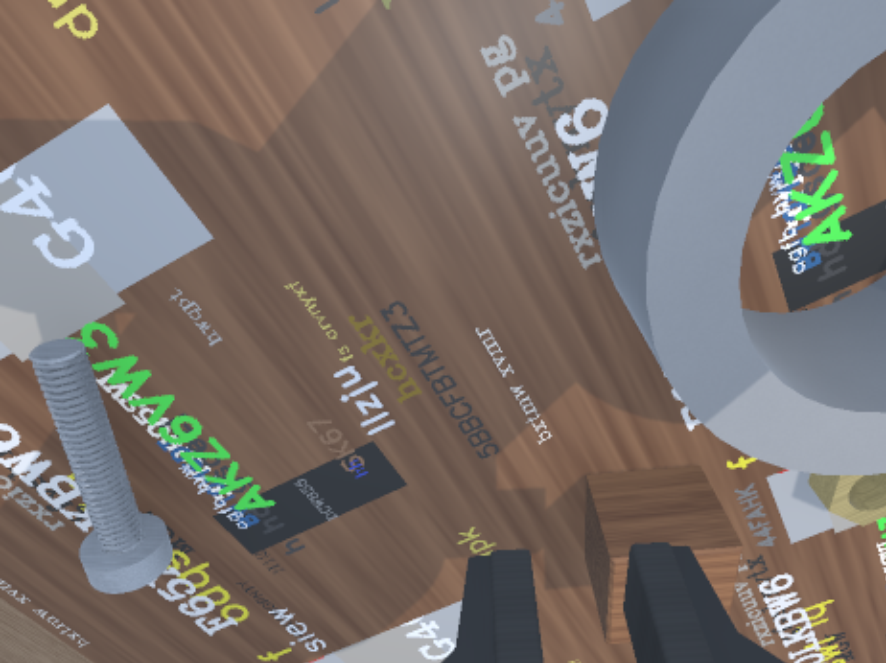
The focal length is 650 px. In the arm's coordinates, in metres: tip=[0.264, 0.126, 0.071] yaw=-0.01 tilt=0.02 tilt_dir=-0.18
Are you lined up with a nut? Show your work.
Nut: pixel (867, 493)
Spot straight below the gripper: (526, 349)
Offset right in the image ≈ 0.109 m
Offset up in the image ≈ -0.056 m
Image right, in the arm's axes = (cos(yaw), sin(yaw)) = (cos(-0.01), sin(-0.01)) = (1.000, -0.010)
Image up, in the arm's axes = (-sin(yaw), cos(yaw)) = (0.010, 1.000)
Move = offset right × image right + offset up × image up = 0.109 × (1.000, -0.010) + (-0.056) × (0.010, 1.000) = (0.108, -0.057) m
Target = tip + move = (0.264, 0.126) + (0.108, -0.057) = (0.372, 0.069) m
Distance to move = √(0.108² + (-0.057)²) = 0.122 m
Lined up (within 0.02 m)? 0.122 ≥ 0.02, so no
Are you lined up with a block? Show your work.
Block: pixel (654, 516)
Spot straight below the gripper: (526, 349)
Offset right in the image ≈ 0.034 m
Offset up in the image ≈ -0.045 m
Image right, in the arm's axes = (cos(yaw), sin(yaw)) = (cos(-0.01), sin(-0.01)) = (1.000, -0.010)
Image up, in the arm's axes = (-sin(yaw), cos(yaw)) = (0.010, 1.000)
Move = offset right × image right + offset up × image up = 0.034 × (1.000, -0.010) + (-0.045) × (0.010, 1.000) = (0.034, -0.045) m
Target = tip + move = (0.264, 0.126) + (0.034, -0.045) = (0.298, 0.081) m
Distance to move = √(0.034² + (-0.045)²) = 0.056 m
Lined up (within 0.02 m)? 0.056 ≥ 0.02, so no
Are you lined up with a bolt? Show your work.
Bolt: pixel (100, 474)
Spot straight below the gripper: (526, 349)
Offset right in the image ≈ -0.115 m
Offset up in the image ≈ -0.022 m
Image right, in the arm's axes = (cos(yaw), sin(yaw)) = (cos(-0.01), sin(-0.01)) = (1.000, -0.010)
Image up, in the arm's axes = (-sin(yaw), cos(yaw)) = (0.010, 1.000)
Move = offset right × image right + offset up × image up = -0.115 × (1.000, -0.010) + (-0.022) × (0.010, 1.000) = (-0.115, -0.021) m
Target = tip + move = (0.264, 0.126) + (-0.115, -0.021) = (0.149, 0.105) m
Distance to move = √((-0.115)² + (-0.021)²) = 0.117 m
Lined up (within 0.02 m)? 0.117 ≥ 0.02, so no
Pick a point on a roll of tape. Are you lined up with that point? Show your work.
Roll of tape: pixel (691, 219)
Spot straight below the gripper: (526, 349)
Offset right in the image ≈ 0.023 m
Offset up in the image ≈ 0.051 m
Image right, in the arm's axes = (cos(yaw), sin(yaw)) = (cos(-0.01), sin(-0.01)) = (1.000, -0.010)
Image up, in the arm's axes = (-sin(yaw), cos(yaw)) = (0.010, 1.000)
Move = offset right × image right + offset up × image up = 0.023 × (1.000, -0.010) + 0.051 × (0.010, 1.000) = (0.024, 0.051) m
Target = tip + move = (0.264, 0.126) + (0.024, 0.051) = (0.288, 0.177) m
Distance to move = √(0.024² + 0.051²) = 0.056 m
Lined up (within 0.02 m)? 0.056 ≥ 0.02, so no
